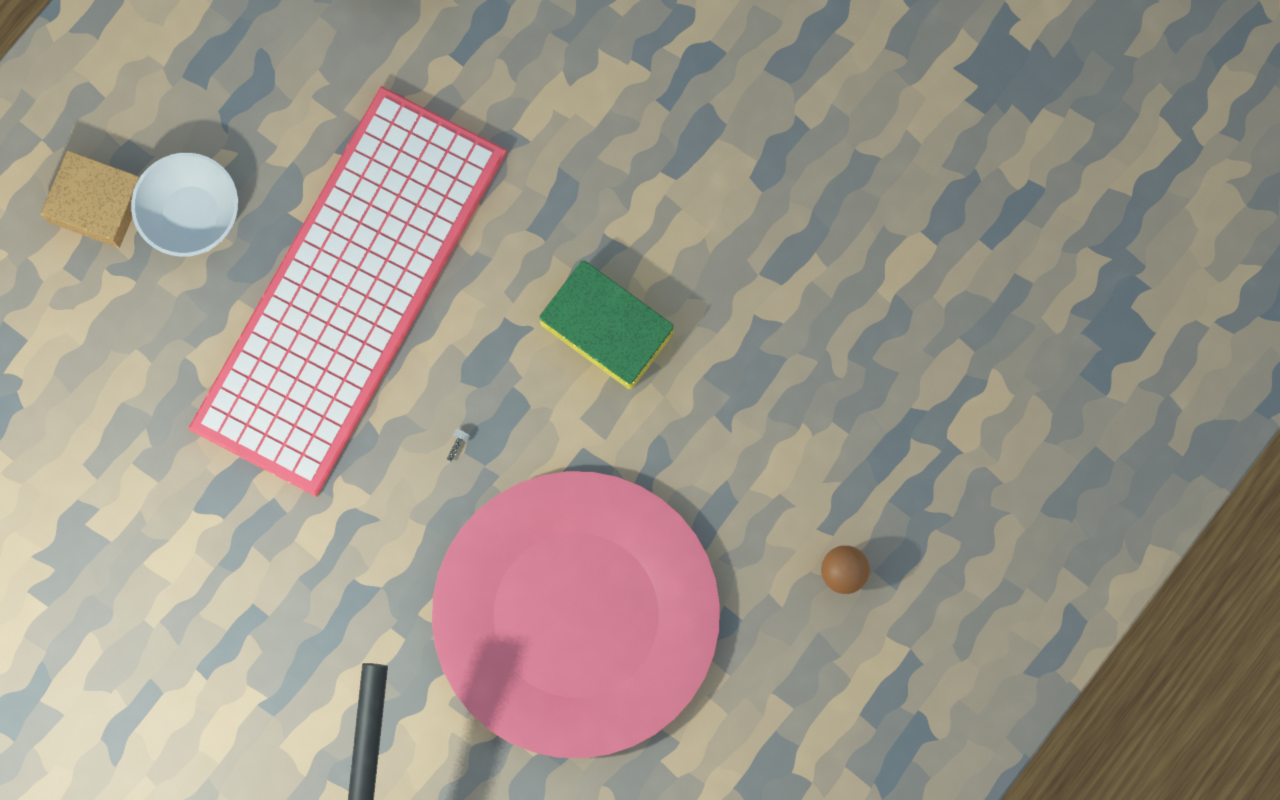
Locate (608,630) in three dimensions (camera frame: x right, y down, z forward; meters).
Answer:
(-0.028, 0.203, 2.535)

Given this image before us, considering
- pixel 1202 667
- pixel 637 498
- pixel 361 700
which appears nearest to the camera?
pixel 361 700

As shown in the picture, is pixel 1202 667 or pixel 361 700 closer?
pixel 361 700

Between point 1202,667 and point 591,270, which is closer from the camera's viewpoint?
point 591,270

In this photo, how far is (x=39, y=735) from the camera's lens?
8.286ft

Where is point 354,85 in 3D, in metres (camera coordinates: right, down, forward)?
(-0.261, -0.288, 2.632)

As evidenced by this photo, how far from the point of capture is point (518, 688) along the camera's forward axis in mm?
2523

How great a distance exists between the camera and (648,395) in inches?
101.46

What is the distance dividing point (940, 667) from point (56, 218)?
0.88 m

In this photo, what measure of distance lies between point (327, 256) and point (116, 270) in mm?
194

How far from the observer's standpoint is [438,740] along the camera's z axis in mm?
2522

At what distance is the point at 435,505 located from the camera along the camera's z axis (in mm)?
2560

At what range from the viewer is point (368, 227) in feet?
8.51

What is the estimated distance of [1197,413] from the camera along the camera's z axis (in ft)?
8.43

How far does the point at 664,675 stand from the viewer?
8.269 ft

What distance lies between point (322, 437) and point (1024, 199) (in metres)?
0.67

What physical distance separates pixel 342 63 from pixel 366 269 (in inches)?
7.89
